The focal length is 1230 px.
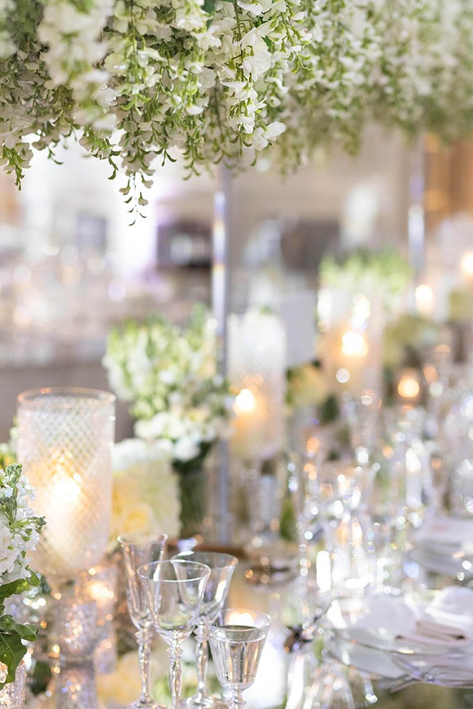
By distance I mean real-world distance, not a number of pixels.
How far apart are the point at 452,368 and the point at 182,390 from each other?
1.15 meters

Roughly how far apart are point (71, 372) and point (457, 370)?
3060mm

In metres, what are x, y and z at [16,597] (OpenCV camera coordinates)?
(-0.29, 0.32, 1.66)

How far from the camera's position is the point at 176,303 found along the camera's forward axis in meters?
7.74

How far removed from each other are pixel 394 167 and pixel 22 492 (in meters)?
10.0

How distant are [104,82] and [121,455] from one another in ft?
3.61

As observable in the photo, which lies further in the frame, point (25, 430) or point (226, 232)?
point (226, 232)

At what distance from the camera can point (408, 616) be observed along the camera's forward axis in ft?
6.40

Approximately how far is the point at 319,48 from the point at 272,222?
320 inches

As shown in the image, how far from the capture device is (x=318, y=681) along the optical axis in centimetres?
181

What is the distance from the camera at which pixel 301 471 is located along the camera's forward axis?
2193 mm

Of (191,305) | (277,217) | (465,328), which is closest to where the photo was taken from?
(465,328)

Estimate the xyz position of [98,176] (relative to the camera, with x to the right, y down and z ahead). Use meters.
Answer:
(-1.08, -1.39, 9.62)

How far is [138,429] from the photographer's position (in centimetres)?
256

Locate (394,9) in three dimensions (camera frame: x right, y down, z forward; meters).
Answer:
(0.32, -0.70, 2.50)

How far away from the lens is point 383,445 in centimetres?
255

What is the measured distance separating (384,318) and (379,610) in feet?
7.36

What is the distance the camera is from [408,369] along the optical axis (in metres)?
4.17

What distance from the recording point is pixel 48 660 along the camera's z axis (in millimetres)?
1883

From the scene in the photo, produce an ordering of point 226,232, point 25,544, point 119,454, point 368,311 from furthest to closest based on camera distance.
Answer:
1. point 368,311
2. point 226,232
3. point 119,454
4. point 25,544

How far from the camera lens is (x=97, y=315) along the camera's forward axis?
6.95 m

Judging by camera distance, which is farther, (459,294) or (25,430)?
(459,294)

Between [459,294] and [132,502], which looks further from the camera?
[459,294]
